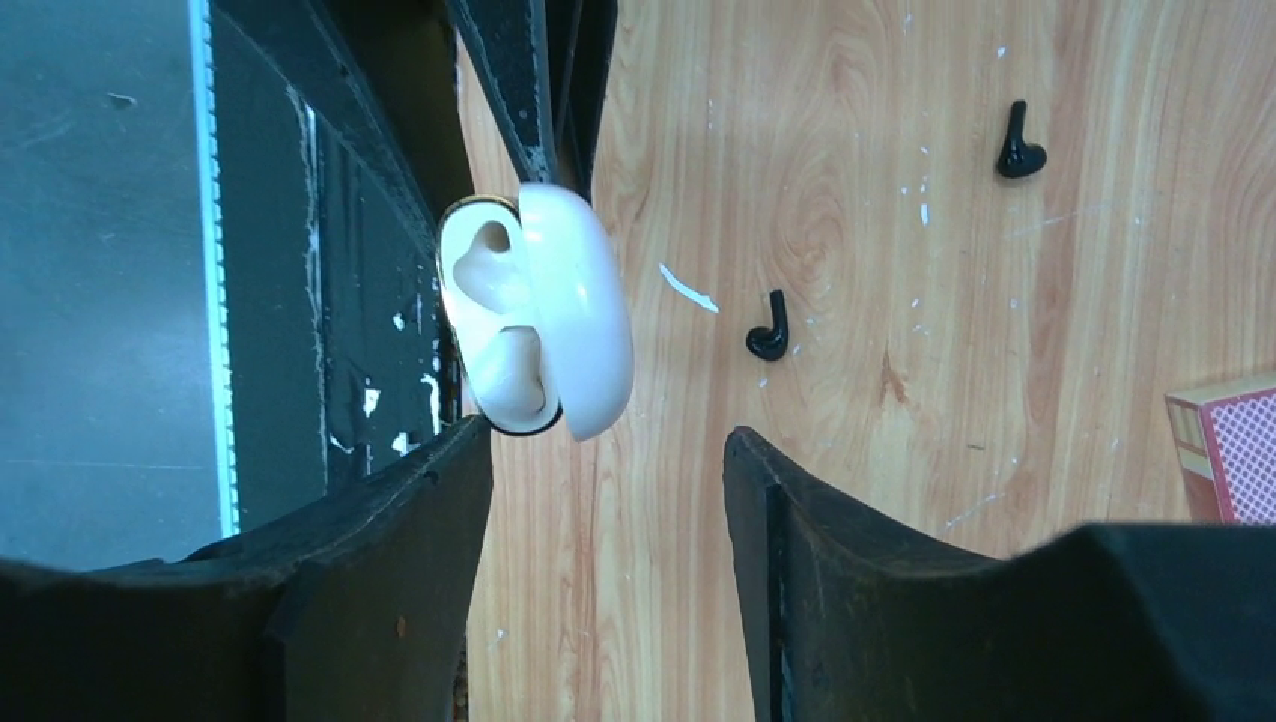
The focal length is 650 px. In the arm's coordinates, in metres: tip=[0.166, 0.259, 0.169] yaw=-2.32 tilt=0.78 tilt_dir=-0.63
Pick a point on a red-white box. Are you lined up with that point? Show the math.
Red-white box: pixel (1225, 412)
Spot straight below the gripper: (660, 360)
Error right in the image ≈ 0.222 m
Error up in the image ≈ -0.017 m
Image right, in the arm's axes = (cos(yaw), sin(yaw)) = (cos(-2.32), sin(-2.32)) = (-0.681, -0.732)
Image up, in the arm's axes = (-sin(yaw), cos(yaw)) = (0.732, -0.681)
Move = error right × image right + error up × image up = 0.222 × (-0.681, -0.732) + (-0.017) × (0.732, -0.681) = (-0.164, -0.151) m
Target = tip + move = (0.166, 0.259) + (-0.164, -0.151) = (0.002, 0.108) m
Distance to move = √((-0.164)² + (-0.151)²) = 0.223 m
Lined up (within 0.02 m)? 0.223 ≥ 0.02, so no
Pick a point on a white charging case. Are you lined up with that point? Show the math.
White charging case: pixel (507, 251)
Spot straight below the gripper: (660, 360)
Error right in the image ≈ -0.019 m
Error up in the image ≈ 0.041 m
Image right, in the arm's axes = (cos(yaw), sin(yaw)) = (cos(-2.32), sin(-2.32)) = (-0.681, -0.732)
Image up, in the arm's axes = (-sin(yaw), cos(yaw)) = (0.732, -0.681)
Move = error right × image right + error up × image up = -0.019 × (-0.681, -0.732) + 0.041 × (0.732, -0.681) = (0.043, -0.014) m
Target = tip + move = (0.166, 0.259) + (0.043, -0.014) = (0.209, 0.245) m
Distance to move = √(0.043² + (-0.014)²) = 0.045 m
Lined up (within 0.02 m)? 0.045 ≥ 0.02, so no
